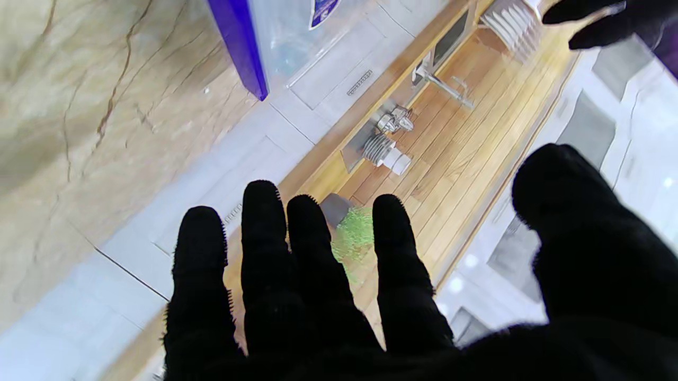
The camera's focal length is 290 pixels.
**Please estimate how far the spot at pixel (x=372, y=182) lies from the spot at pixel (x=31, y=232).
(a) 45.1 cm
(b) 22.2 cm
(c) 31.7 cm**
(a)

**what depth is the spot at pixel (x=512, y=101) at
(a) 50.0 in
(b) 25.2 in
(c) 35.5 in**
(b)

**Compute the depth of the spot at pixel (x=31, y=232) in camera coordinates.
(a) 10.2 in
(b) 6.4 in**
(a)

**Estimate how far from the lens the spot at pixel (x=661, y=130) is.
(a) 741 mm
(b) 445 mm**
(a)

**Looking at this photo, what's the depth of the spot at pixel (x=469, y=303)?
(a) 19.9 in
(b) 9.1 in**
(a)

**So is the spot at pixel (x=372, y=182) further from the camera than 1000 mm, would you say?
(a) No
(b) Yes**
(a)

